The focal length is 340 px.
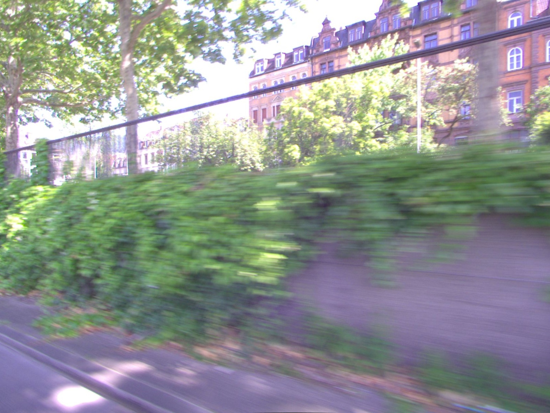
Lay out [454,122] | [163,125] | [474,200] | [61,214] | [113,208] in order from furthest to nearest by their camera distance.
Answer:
[61,214] → [163,125] → [113,208] → [454,122] → [474,200]

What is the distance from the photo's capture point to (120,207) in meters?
4.20

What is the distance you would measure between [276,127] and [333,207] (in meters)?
1.15

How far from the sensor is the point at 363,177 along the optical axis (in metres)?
2.64

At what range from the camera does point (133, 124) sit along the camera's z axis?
199 inches

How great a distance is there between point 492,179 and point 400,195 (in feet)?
2.09

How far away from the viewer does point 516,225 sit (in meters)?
2.30

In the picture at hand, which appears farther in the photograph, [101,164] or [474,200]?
[101,164]

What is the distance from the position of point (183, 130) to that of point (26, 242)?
348cm

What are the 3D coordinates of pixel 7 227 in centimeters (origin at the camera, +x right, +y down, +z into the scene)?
(-449, 35, 592)

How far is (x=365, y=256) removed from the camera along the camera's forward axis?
2.84 metres

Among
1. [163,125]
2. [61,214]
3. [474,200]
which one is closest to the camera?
[474,200]

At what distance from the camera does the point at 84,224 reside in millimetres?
4438

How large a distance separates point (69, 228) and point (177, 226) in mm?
2360

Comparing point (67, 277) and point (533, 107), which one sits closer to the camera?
point (533, 107)

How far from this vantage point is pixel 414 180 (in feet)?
8.45

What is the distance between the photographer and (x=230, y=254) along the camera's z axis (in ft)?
9.92

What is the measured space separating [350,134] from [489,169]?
132cm

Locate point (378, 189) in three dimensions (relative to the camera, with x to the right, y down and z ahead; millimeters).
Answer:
(802, -124, 2573)

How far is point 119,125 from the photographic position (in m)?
5.14

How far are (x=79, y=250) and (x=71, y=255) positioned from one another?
205mm

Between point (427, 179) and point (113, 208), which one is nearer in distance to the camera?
point (427, 179)

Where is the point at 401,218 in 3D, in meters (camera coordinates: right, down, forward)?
(1.03, 0.09, 2.68)
